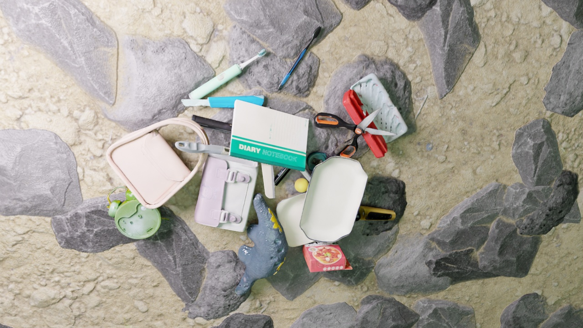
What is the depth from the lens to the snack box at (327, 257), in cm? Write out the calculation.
Opposite edges: (303, 246), (352, 268)
True size across the line of sight: about 15.9 cm
Size in pixels = sqrt((352 - 303)^2 + (268 - 246)^2) = 54 px
Focal length: about 420 px
Depth = focal length * true size / size in pixels = 420 * 15.9 / 54 = 123.7 cm
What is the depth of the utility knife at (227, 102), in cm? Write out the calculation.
Opposite edges: (182, 103), (264, 101)
True size across the line of sight: about 20.9 cm
Size in pixels = sqrt((264 - 182)^2 + (103 - 101)^2) = 82 px
Depth = focal length * true size / size in pixels = 420 * 20.9 / 82 = 107.0 cm
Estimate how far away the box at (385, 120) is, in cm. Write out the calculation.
Opposite edges: (355, 82), (391, 140)
True size across the line of sight: about 18.3 cm
Size in pixels = sqrt((391 - 355)^2 + (140 - 82)^2) = 68 px
Depth = focal length * true size / size in pixels = 420 * 18.3 / 68 = 113.0 cm
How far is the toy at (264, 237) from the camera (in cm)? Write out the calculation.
Opposite edges: (263, 197), (235, 293)
True size across the line of sight: about 28.5 cm
Size in pixels = sqrt((263 - 235)^2 + (293 - 197)^2) = 100 px
Depth = focal length * true size / size in pixels = 420 * 28.5 / 100 = 119.7 cm
